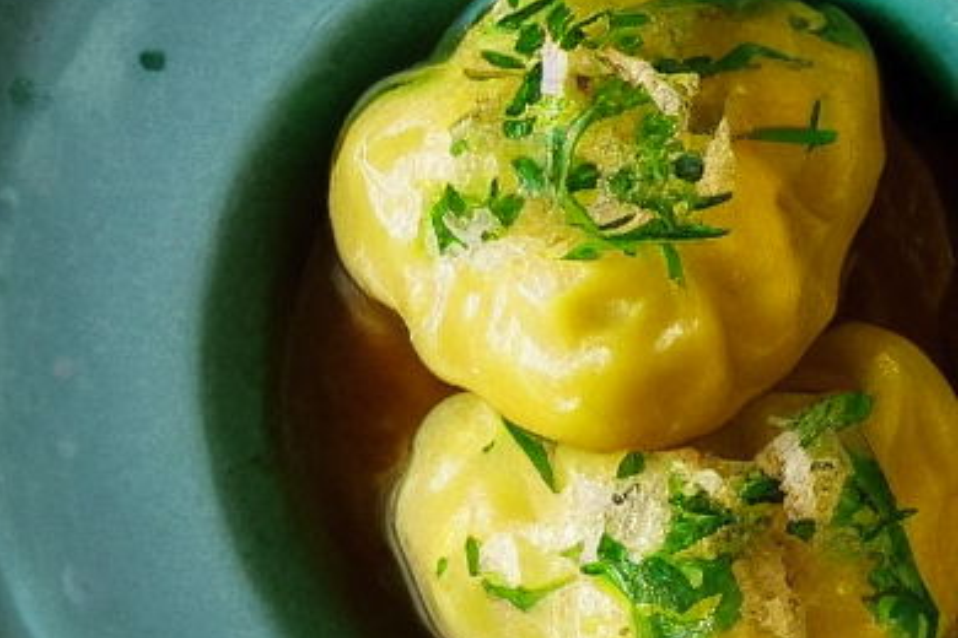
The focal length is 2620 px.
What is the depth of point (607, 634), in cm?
27.4
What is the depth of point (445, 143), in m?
0.28
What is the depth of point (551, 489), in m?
0.28
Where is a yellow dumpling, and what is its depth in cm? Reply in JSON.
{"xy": [615, 197], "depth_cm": 26.4}
